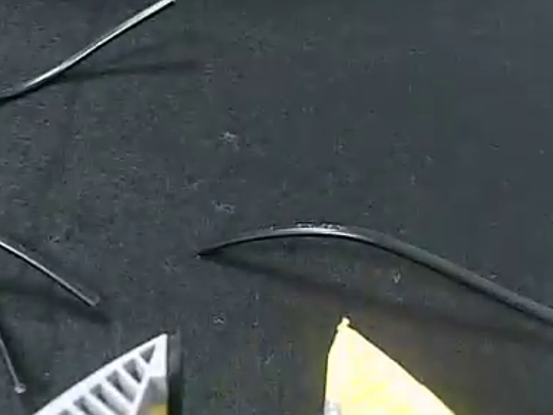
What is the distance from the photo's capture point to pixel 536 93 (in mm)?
304

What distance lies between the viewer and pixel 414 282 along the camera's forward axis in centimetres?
23.5

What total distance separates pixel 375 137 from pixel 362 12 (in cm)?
8.8

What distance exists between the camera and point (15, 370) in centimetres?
19.7

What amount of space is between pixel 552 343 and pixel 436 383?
43 mm

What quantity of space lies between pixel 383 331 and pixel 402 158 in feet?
0.27

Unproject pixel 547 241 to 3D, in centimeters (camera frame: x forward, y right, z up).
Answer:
(25.1, 9.8, -1.3)

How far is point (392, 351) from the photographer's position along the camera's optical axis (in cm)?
21.6

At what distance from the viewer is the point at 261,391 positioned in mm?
203

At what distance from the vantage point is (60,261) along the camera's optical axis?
228 millimetres

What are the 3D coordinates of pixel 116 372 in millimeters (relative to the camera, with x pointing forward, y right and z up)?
(108, -27, -28)

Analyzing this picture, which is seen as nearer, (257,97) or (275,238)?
(275,238)

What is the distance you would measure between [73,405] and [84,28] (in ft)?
0.84

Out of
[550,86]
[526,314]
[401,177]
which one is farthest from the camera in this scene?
[550,86]

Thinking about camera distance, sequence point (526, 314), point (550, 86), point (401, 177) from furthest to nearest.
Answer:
point (550, 86) > point (401, 177) > point (526, 314)

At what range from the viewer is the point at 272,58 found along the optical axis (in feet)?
1.02

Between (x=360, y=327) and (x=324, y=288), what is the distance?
0.02m

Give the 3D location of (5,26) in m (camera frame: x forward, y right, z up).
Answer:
(0.313, -0.132, 0.088)

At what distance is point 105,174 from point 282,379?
0.11 metres

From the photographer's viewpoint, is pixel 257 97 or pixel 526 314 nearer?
pixel 526 314

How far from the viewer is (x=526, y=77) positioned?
31.0 cm

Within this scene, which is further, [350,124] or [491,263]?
[350,124]

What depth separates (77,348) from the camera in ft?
0.68
